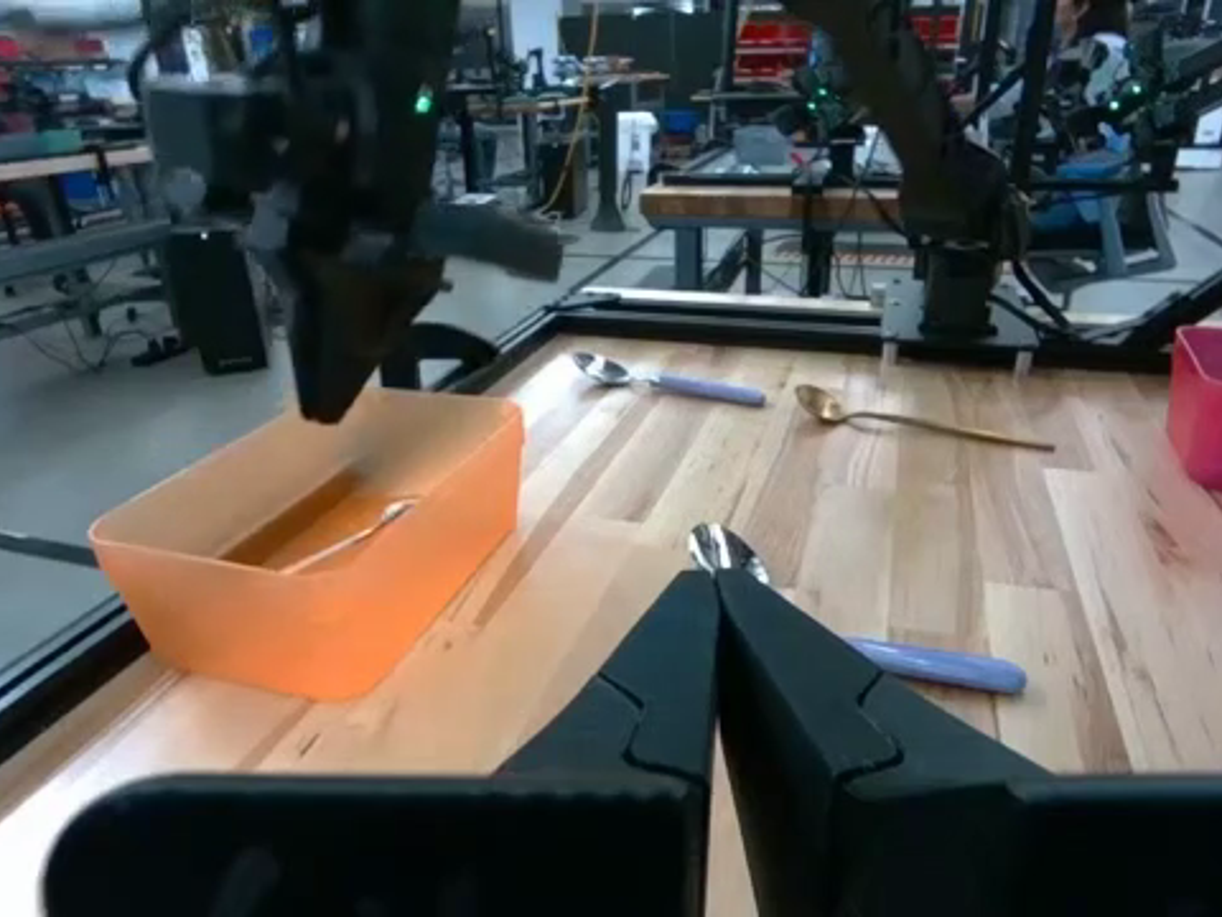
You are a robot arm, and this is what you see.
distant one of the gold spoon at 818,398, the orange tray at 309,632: gold spoon
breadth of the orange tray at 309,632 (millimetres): 195
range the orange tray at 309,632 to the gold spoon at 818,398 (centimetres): 40
